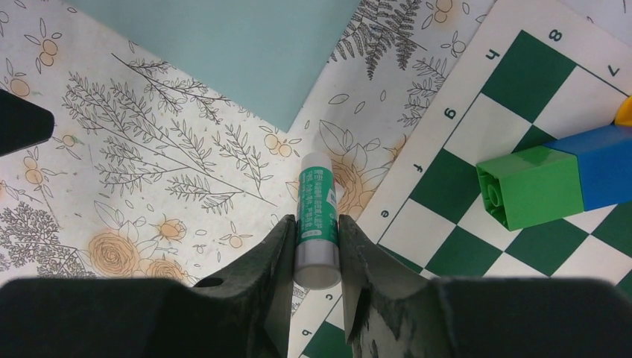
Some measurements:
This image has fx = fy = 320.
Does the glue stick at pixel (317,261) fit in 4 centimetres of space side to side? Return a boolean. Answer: True
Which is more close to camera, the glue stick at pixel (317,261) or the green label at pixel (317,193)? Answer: glue stick
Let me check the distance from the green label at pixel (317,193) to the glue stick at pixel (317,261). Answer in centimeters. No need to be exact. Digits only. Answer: 4
